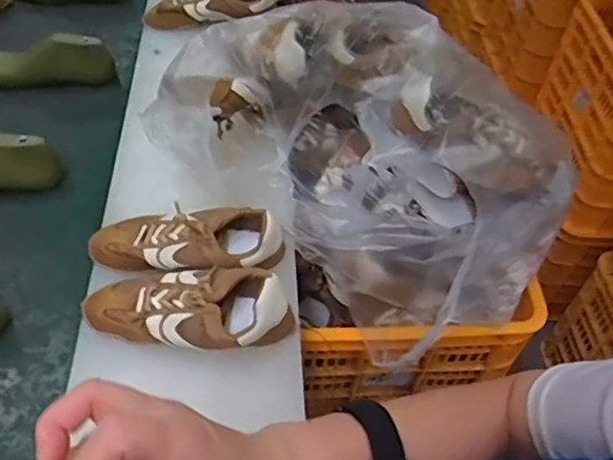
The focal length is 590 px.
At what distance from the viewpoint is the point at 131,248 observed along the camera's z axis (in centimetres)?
67.7

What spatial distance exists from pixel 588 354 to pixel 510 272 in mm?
818

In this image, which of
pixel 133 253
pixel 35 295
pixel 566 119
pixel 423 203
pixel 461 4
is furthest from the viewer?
pixel 461 4

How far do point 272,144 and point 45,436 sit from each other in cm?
60.2

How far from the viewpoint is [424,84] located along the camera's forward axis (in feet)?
2.294

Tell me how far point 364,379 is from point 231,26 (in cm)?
55.1

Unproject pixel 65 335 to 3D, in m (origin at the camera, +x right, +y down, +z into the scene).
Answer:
(-0.286, 0.125, 0.704)

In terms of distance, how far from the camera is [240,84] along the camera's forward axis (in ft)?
2.541

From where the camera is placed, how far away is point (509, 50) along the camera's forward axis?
6.237ft

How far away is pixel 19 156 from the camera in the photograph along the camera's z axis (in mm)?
794

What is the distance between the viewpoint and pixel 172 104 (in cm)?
67.7

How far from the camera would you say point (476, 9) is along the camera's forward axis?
2.144 meters

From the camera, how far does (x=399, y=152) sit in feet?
2.340

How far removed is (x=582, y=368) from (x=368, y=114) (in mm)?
481

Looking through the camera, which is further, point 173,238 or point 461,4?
point 461,4

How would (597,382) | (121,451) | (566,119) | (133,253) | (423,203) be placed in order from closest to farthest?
(121,451) → (597,382) → (133,253) → (423,203) → (566,119)

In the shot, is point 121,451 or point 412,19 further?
point 412,19

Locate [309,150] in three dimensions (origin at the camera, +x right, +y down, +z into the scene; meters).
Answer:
(0.004, -0.121, 0.882)

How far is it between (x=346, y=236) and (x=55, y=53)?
60.6cm

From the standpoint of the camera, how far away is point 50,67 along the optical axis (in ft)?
3.203

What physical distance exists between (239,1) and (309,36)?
350mm

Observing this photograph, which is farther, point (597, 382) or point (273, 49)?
point (273, 49)

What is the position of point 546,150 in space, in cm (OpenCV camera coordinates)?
(32.4, -10.7, 78.8)
